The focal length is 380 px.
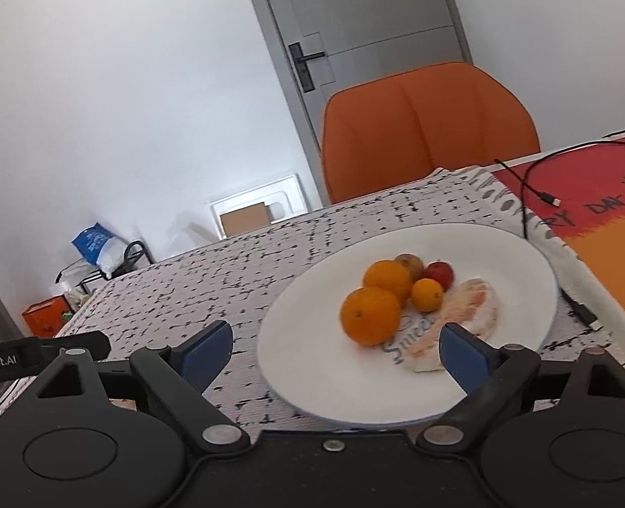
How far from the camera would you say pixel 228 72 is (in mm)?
1566

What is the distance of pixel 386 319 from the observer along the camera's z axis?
24.3 centimetres

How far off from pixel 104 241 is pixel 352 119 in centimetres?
164.9

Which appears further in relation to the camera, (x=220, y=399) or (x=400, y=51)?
(x=400, y=51)

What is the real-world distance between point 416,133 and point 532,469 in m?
0.81

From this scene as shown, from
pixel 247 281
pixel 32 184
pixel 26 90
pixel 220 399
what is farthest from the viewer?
pixel 32 184

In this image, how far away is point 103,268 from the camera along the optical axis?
1.76 meters

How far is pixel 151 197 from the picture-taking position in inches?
72.84

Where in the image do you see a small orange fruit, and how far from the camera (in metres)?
(426,294), 0.260 metres

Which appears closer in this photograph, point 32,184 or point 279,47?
point 279,47

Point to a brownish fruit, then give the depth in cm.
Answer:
(410, 262), 29.1 cm

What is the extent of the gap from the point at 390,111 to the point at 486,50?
3.029 feet

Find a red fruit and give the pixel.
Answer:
[440,273]

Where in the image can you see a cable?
[534,193]

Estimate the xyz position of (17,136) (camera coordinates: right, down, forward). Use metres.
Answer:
(-1.797, -0.672, 1.676)

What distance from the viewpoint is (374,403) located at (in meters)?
0.21

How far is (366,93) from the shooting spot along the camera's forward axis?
76.4 cm

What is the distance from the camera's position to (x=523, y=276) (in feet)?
0.74

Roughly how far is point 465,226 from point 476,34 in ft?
4.86

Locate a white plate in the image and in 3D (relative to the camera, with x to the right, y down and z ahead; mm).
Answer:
(499,250), at (140, -1, 259)

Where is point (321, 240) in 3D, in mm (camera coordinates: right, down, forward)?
(11, -16, 456)

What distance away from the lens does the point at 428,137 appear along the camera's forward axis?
771 mm
